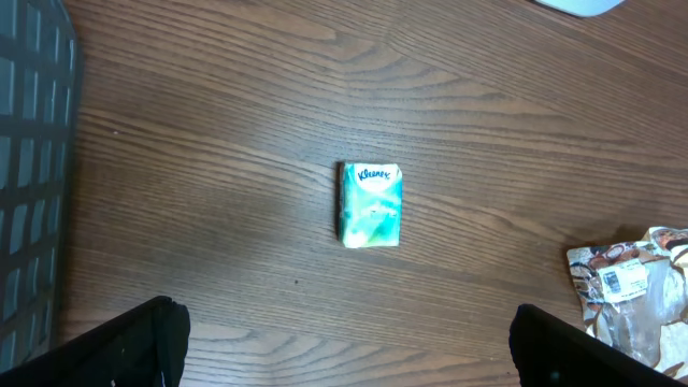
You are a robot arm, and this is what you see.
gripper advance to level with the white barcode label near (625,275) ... 23.0 centimeters
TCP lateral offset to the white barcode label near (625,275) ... right 30.5 centimeters
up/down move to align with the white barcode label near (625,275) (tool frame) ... down 17.4 centimeters
